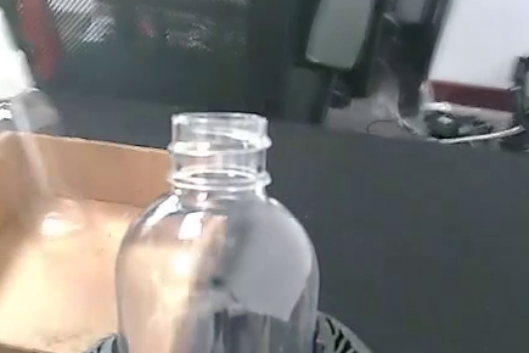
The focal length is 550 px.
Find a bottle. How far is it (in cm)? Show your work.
Location: (215, 278)
Opposite edges: (118, 331), (314, 331)
Size in pixels = 314 - 118 = 196 px
Actual size ~ 4.0 cm
Distance = focal length * actual size / size in pixels = 550 * 4.0 / 196 = 11.2 cm
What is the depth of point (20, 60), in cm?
28.8
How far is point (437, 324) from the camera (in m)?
0.308
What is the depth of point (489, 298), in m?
0.318
